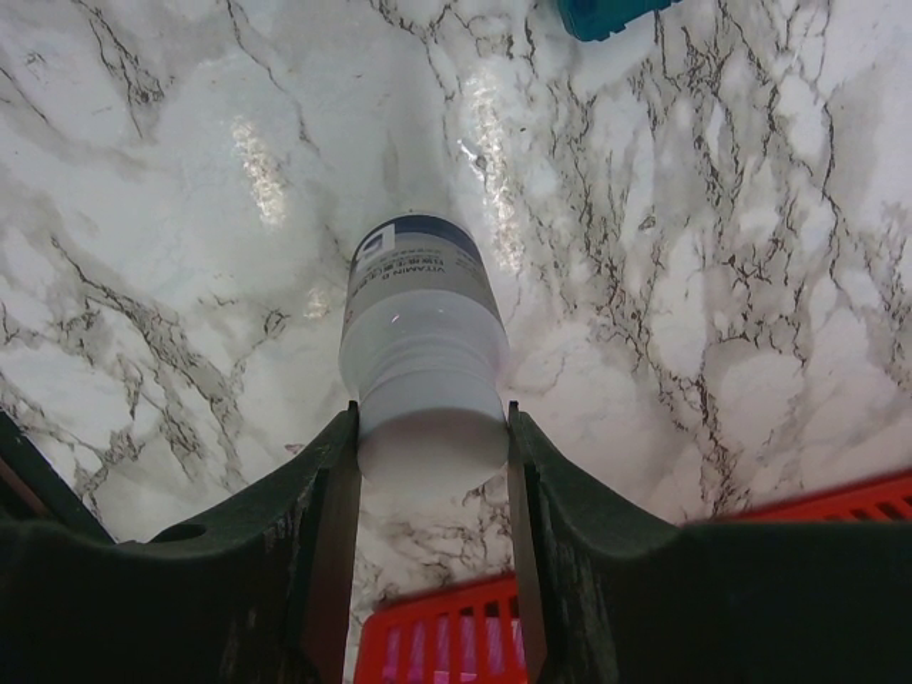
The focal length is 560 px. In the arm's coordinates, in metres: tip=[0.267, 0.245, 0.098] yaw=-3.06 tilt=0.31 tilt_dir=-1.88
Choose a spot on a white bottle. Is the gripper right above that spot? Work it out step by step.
White bottle: at (422, 355)
Going straight down, the gripper lands at: (437, 418)
Offset right in the image ≈ -0.002 m
Offset up in the image ≈ 0.020 m
Image right, in the arm's axes = (cos(yaw), sin(yaw)) = (cos(-3.06), sin(-3.06)) = (-0.997, -0.082)
Image up, in the arm's axes = (-sin(yaw), cos(yaw)) = (0.082, -0.997)
Move = offset right · image right + offset up · image up = -0.002 · (-0.997, -0.082) + 0.020 · (0.082, -0.997) = (0.004, -0.020) m
New position = tip + move = (0.267, 0.245) + (0.004, -0.020) = (0.271, 0.225) m
Distance to move = √(0.004² + (-0.020)²) = 0.02040 m
Lined up (within 0.02 m)? 0.02040 ≥ 0.02, so no
